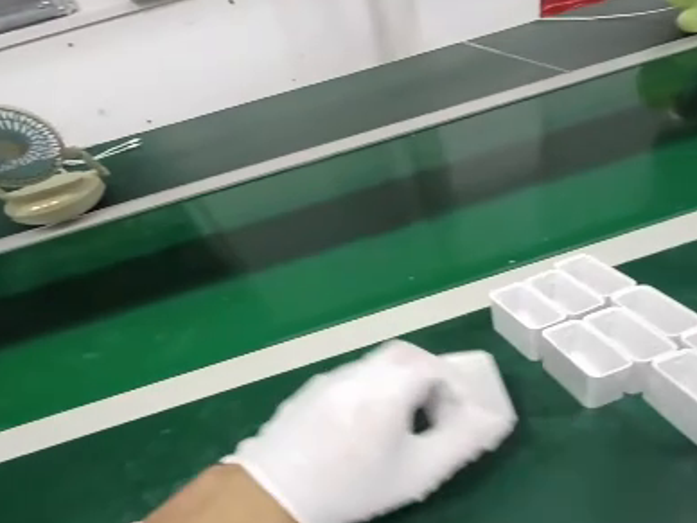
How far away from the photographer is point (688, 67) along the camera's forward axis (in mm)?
1066

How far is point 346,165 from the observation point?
6.935ft

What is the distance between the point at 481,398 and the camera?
0.333 meters

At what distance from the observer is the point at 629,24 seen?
126.0cm

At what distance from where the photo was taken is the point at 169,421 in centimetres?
46.8

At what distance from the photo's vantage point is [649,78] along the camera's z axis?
109.6 centimetres

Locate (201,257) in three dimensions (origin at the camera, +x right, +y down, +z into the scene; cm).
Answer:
(-24.8, -1.0, 93.1)

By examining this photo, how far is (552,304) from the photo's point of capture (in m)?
0.454

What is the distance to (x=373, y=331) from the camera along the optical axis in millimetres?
484

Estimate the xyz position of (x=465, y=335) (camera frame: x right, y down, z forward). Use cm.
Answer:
(10.0, 8.4, 49.2)

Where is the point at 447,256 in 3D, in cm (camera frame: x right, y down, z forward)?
(10.1, -0.7, 58.5)

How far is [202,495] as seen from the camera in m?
0.281
